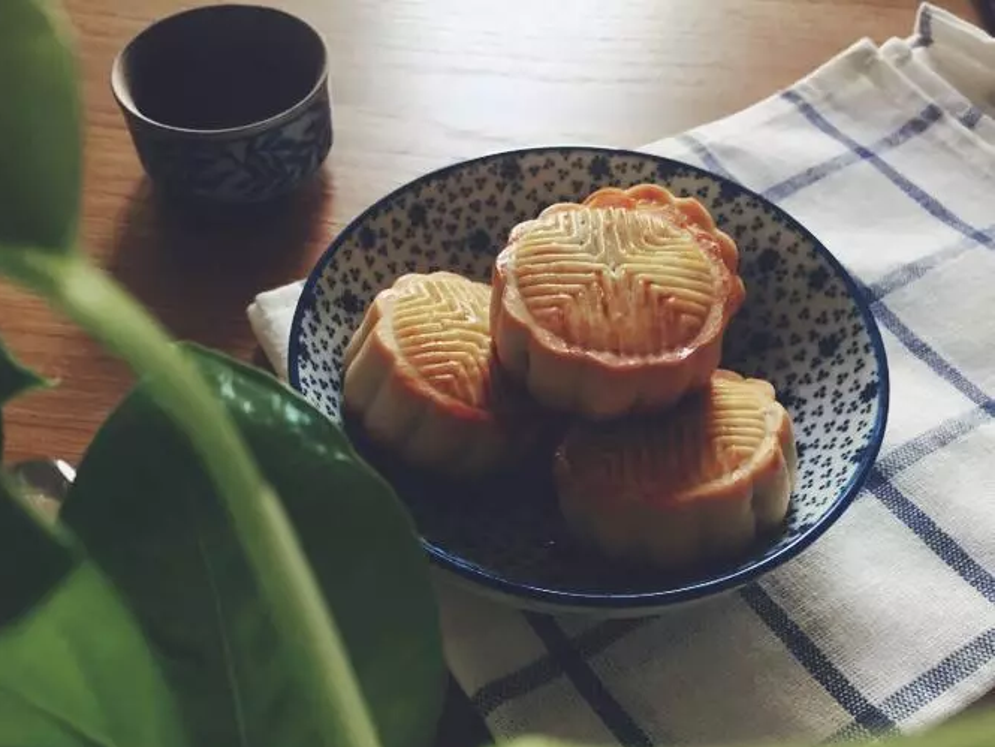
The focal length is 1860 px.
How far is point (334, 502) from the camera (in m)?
0.327
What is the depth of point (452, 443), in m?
0.503
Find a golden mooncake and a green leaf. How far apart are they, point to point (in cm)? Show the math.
Golden mooncake: at (615, 301), depth ≈ 49.0 cm
Green leaf: at (228, 605), depth ≈ 33.3 cm
Difference across the image ≈ 10.6 cm
Depth difference = 49.0 − 33.3 = 15.7 cm
Straight-line distance = √(difference across the image² + depth difference²) = √(10.6² + 15.7²) = 18.9 cm
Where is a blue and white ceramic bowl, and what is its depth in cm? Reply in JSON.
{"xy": [760, 342], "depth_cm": 56.0}
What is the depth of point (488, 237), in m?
0.577
